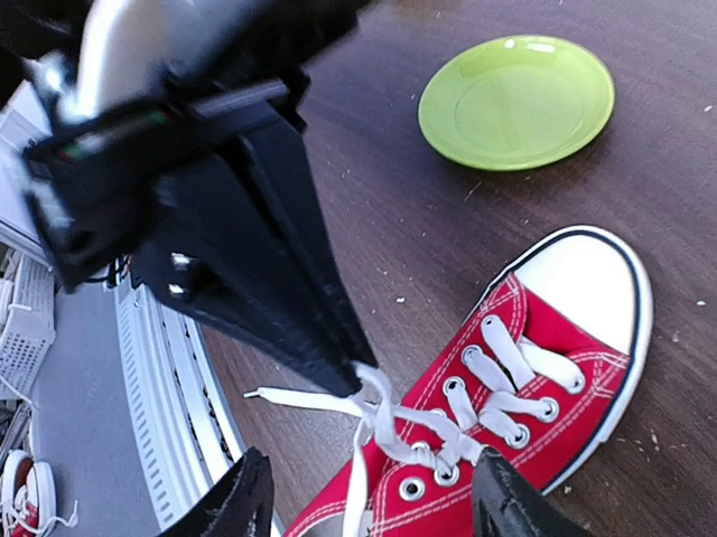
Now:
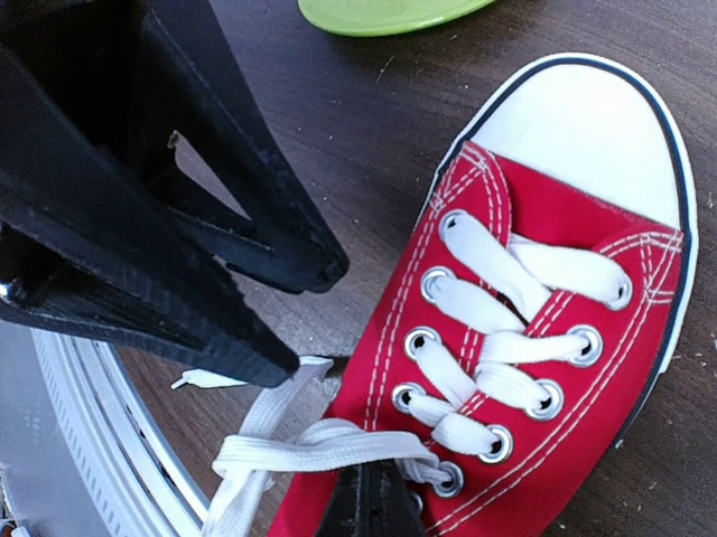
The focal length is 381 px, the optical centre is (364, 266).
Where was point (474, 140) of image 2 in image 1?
[515, 273]
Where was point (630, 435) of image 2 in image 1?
[576, 486]
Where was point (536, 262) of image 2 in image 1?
[531, 356]
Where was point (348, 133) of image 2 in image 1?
[437, 235]
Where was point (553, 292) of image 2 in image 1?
[537, 375]
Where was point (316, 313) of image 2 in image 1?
[386, 356]
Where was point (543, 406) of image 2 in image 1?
[516, 440]
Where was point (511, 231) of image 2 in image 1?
[522, 334]
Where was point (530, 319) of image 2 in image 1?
[519, 388]
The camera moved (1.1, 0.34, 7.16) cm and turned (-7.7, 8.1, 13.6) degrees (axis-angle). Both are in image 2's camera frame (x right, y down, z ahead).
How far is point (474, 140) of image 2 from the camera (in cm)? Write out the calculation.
Match in image 1: (515, 273)
Lens distortion: too large to triangulate
Estimated depth ≈ 10.6 cm
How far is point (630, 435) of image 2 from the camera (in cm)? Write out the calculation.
Match in image 1: (576, 486)
Lens distortion: too large to triangulate
Estimated depth ≈ 10.0 cm
